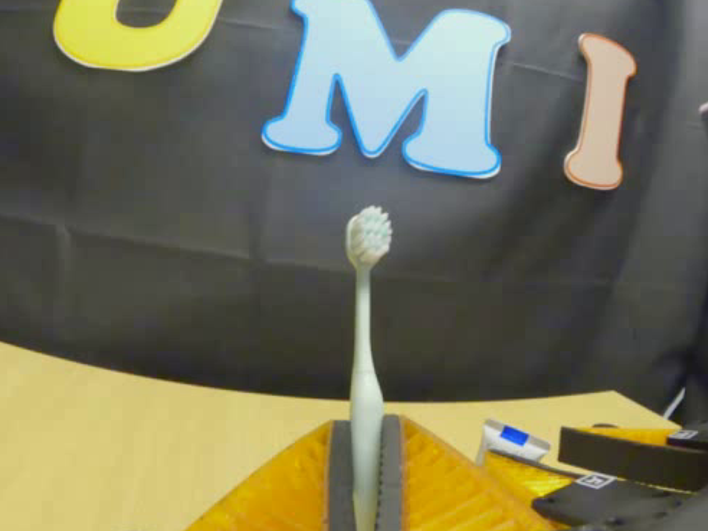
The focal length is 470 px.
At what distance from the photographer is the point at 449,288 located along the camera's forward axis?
32.34 inches

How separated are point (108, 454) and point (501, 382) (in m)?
0.72

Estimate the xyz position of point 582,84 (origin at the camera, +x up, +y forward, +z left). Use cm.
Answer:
(41.2, 79.4, -47.1)

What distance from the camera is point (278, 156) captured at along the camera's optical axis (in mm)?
740

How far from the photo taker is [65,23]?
63.3cm

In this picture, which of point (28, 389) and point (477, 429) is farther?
point (477, 429)

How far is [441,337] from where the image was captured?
0.83 metres

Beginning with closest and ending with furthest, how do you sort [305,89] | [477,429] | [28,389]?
[28,389]
[477,429]
[305,89]

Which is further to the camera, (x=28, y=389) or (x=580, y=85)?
(x=580, y=85)

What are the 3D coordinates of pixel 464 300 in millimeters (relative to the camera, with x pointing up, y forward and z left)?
(-74, 829, -201)

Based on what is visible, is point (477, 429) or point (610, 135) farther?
point (610, 135)

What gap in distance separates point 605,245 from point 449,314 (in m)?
0.37

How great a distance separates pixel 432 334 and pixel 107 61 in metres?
0.82

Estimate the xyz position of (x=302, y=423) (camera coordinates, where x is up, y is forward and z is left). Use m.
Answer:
(-0.240, 0.580, 0.068)

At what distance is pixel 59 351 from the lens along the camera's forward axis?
0.73m

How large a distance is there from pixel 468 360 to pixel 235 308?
44.5 centimetres

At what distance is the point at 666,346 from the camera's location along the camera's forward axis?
92.2 centimetres

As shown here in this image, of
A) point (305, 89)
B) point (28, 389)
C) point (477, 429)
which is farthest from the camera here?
point (305, 89)

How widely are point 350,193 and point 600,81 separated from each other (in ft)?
1.99

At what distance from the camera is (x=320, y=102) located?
73.5 cm

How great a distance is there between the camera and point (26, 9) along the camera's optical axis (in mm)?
610

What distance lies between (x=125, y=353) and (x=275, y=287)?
1.036 ft

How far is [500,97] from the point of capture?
77.8 cm
